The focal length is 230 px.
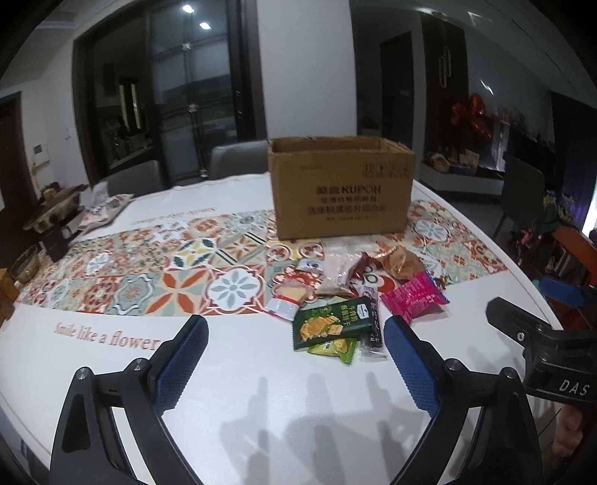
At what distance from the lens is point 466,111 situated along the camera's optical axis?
163.9 centimetres

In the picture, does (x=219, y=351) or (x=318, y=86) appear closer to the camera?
(x=219, y=351)

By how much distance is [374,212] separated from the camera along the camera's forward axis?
0.36m

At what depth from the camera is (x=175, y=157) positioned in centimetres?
142.4

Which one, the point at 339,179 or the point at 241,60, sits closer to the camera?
the point at 339,179

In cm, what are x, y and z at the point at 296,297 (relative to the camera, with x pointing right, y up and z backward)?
(0.1, -5.2, -27.4)

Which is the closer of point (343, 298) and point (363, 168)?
point (343, 298)

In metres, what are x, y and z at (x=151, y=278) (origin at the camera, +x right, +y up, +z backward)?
(-0.242, -0.041, -0.329)

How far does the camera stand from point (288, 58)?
3.338ft

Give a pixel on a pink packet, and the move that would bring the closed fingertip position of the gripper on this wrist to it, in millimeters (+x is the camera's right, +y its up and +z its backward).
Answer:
(412,299), offset (131, -16, -100)

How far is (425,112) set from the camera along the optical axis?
6.118ft

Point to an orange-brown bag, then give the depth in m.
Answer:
(401, 263), 0.269 m

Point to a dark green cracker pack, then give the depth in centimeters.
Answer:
(332, 327), 22.1 centimeters

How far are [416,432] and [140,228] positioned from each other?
662 millimetres

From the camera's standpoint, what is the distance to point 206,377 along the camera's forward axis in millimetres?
200

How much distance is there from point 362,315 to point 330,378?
0.07 meters

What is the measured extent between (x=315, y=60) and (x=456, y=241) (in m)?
1.35

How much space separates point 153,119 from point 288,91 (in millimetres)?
975

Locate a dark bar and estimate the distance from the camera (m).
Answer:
(373, 328), 0.211 m

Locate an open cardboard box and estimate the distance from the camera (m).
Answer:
(341,187), 0.330 m

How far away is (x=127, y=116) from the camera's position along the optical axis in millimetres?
2281

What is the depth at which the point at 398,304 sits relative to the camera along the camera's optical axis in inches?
9.48
